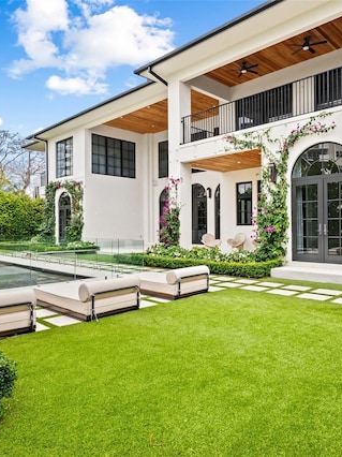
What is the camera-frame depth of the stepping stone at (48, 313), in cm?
576.6
